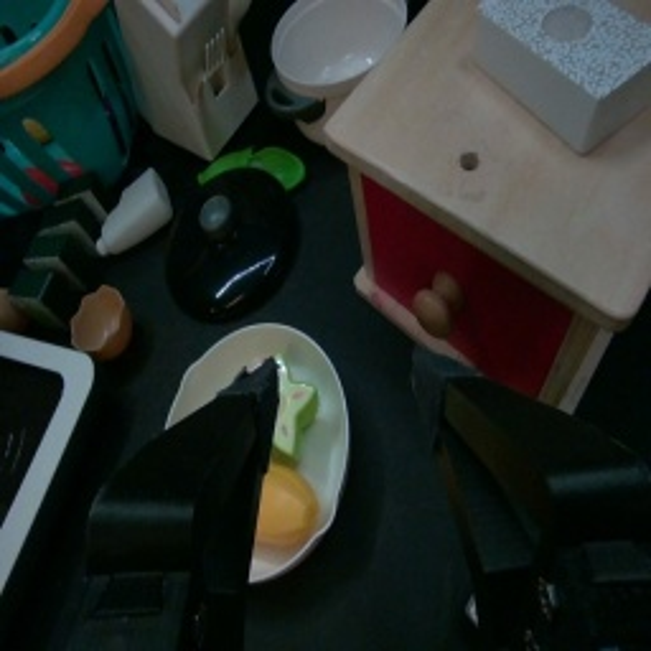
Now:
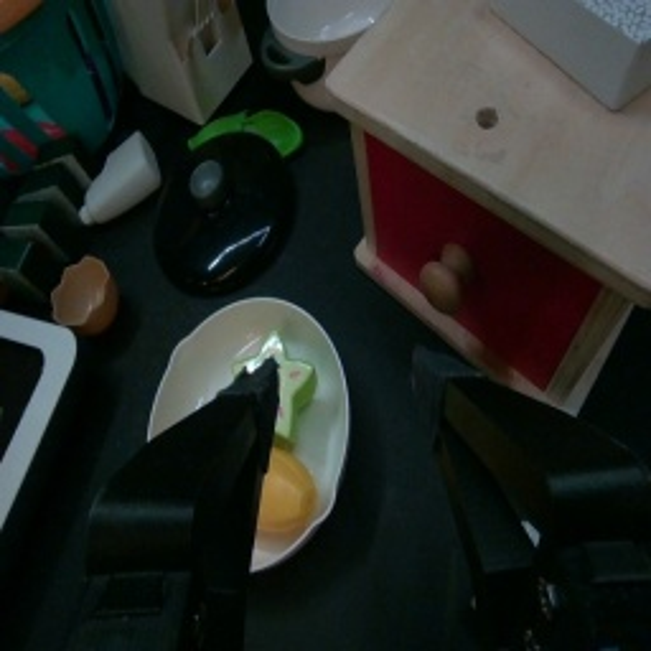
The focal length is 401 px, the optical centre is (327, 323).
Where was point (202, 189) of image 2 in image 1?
[211, 222]
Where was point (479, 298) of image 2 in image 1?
[469, 323]
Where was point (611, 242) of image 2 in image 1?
[578, 274]
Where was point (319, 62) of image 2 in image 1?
[320, 103]
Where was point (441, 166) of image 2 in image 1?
[428, 205]
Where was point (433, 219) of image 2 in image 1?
[424, 251]
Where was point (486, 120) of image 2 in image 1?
[469, 163]
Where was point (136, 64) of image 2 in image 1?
[149, 105]
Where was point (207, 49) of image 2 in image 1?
[216, 91]
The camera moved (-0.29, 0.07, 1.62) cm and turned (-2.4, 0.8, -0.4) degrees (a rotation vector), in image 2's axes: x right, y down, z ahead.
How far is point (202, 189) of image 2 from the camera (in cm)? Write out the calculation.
In image 1: (211, 222)
Lens distortion: small, but non-square pixels can throw off triangulation
Depth ≈ 29.5 cm
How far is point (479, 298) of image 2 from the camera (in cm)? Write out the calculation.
In image 1: (469, 323)
Lens distortion: small
Corrected for the turn = (469, 323) rotated by (2.4, -0.8, 0.4) degrees = (463, 307)
Shift in x = 463 - 479 = -16 px
Pixels from centre = 463 - 327 = 136 px
Depth = (focal length × move right - pixels from centre × move ahead) / shift = (401 × (-0.29) - 136 × 1.62) / (-16) = (-116.29 - 220.32) / (-16) = -336.61 / (-16) = 21.0 cm
